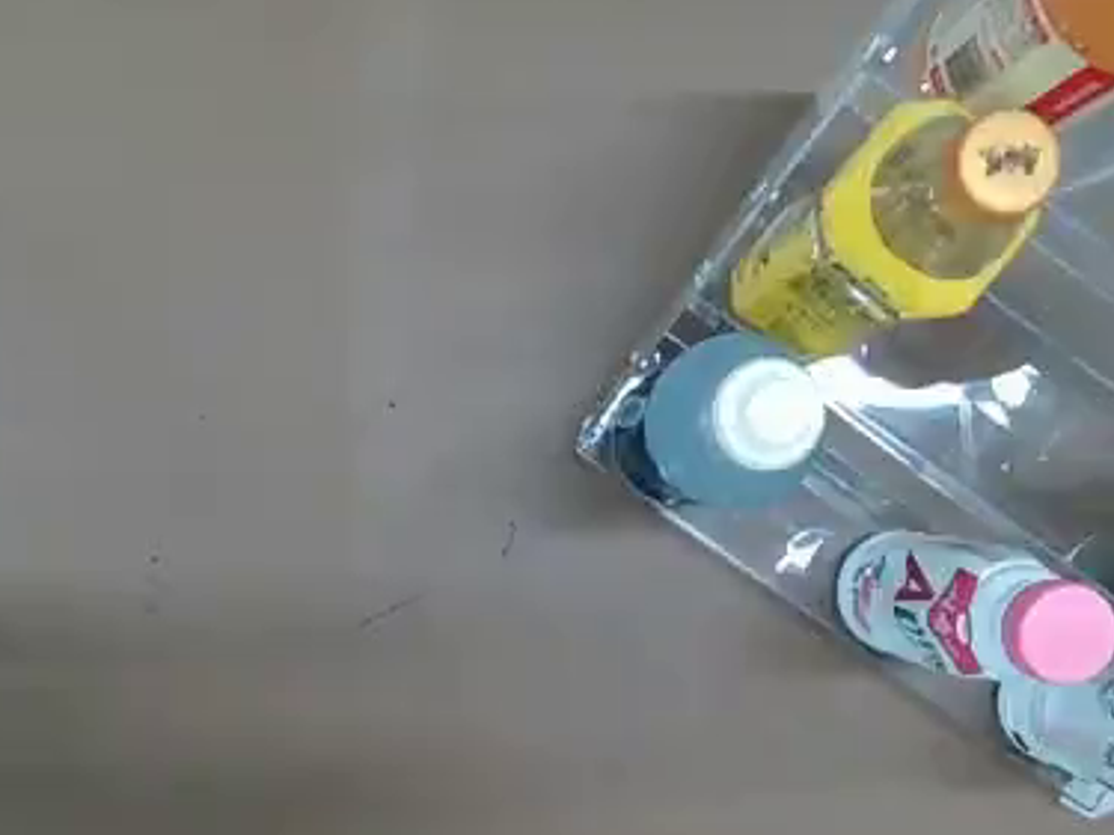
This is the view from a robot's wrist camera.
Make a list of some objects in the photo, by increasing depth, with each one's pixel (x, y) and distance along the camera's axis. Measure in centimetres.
1. yellow bottle: [937, 197]; 32.9 cm
2. blue bottle: [735, 420]; 40.8 cm

